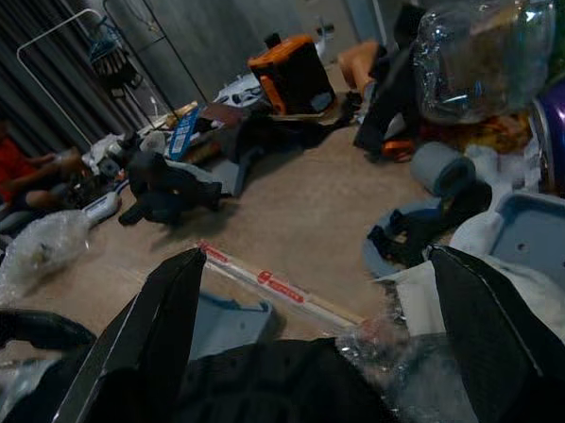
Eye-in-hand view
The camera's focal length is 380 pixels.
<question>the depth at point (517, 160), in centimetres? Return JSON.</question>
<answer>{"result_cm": 24.0}</answer>
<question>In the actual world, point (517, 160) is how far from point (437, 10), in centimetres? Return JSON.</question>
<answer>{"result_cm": 10.6}</answer>
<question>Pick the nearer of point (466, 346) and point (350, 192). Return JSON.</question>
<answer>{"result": "point (466, 346)"}</answer>
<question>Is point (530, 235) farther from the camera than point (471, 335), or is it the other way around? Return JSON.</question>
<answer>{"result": "point (530, 235)"}</answer>
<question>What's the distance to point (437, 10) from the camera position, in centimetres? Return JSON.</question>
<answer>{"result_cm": 21.3}</answer>
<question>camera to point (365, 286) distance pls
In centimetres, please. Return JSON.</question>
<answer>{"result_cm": 23.0}</answer>
